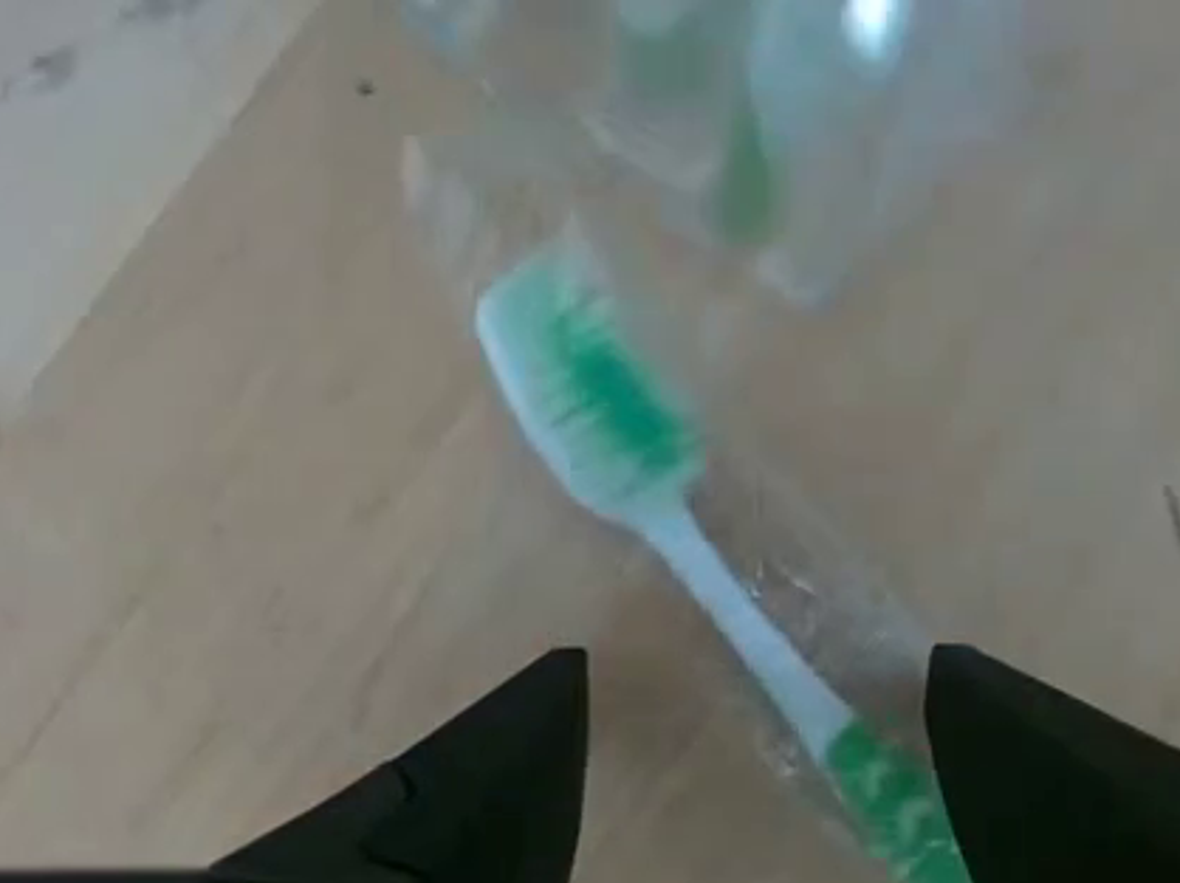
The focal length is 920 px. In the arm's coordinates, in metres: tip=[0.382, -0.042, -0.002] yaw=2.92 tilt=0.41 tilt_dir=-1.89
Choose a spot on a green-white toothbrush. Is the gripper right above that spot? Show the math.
Green-white toothbrush: pixel (656, 506)
Where the gripper would land: (747, 670)
Error right in the picture ≈ -0.012 m
Error up in the picture ≈ 0.021 m
Picture right, in the arm's axes = (cos(yaw), sin(yaw)) = (cos(2.92), sin(2.92)) = (-0.976, 0.220)
Picture up, in the arm's axes = (-sin(yaw), cos(yaw)) = (-0.220, -0.976)
Move = error right × picture right + error up × picture up = -0.012 × (-0.976, 0.220) + 0.021 × (-0.220, -0.976) = (0.007, -0.023) m
Goal = tip + move = (0.382, -0.042) + (0.007, -0.023) = (0.389, -0.065) m
Length of the move = √(0.007² + (-0.023)²) = 0.024 m
Lined up (within 0.02 m)? 0.024 ≥ 0.02, so no
